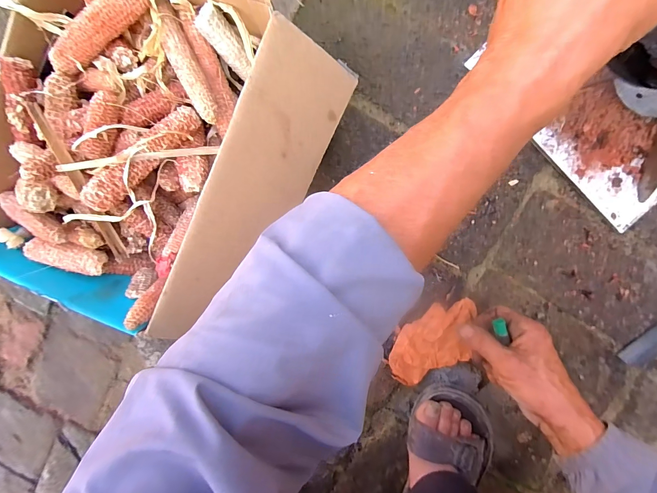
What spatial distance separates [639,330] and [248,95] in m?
0.581

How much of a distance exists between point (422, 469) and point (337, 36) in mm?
584

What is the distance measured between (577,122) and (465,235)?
0.189m

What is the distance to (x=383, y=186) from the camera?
150 millimetres

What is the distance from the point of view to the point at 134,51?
0.345m

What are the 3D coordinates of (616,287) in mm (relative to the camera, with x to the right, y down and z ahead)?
(390, 56, 445)

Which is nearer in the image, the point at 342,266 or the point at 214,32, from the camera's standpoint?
the point at 342,266

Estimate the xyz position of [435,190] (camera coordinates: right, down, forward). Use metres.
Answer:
(0.048, -0.025, 0.146)

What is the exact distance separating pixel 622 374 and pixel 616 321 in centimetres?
7.8

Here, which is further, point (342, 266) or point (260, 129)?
point (260, 129)

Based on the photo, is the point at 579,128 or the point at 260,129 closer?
the point at 260,129

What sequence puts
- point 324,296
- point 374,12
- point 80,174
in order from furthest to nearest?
point 374,12, point 80,174, point 324,296

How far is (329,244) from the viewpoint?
5.49 inches

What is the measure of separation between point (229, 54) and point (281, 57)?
0.283ft

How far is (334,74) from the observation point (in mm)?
347

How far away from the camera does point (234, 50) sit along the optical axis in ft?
1.176

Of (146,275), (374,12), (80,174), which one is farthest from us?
(374,12)

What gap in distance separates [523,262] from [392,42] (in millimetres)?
343

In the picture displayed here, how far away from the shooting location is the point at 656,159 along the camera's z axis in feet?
1.278

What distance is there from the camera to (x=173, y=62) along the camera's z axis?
1.120 feet

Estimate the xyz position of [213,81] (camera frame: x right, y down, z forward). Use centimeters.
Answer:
(-12.4, -17.7, 35.3)

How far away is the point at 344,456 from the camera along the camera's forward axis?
0.508 metres

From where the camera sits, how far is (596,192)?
1.388ft
